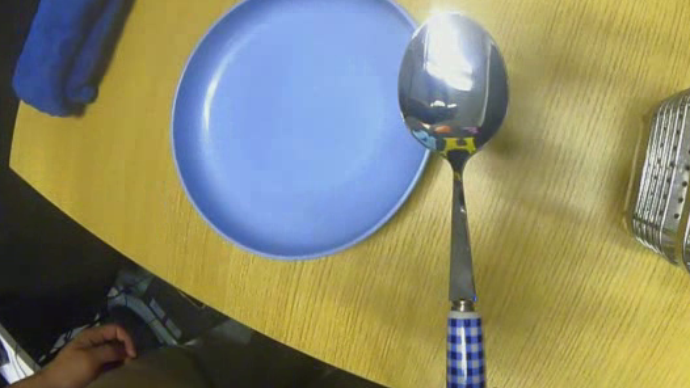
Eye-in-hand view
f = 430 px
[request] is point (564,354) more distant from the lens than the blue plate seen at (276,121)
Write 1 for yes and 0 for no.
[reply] 0
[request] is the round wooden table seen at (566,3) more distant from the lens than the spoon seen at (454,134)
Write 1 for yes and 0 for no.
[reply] 1
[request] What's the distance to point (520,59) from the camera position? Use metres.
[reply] I'd say 0.244 m.
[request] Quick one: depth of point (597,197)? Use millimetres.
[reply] 229 mm, roughly.
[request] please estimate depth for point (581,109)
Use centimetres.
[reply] Point (581,109) sits about 23.0 cm away.
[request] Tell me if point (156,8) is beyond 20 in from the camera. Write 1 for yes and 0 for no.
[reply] 0
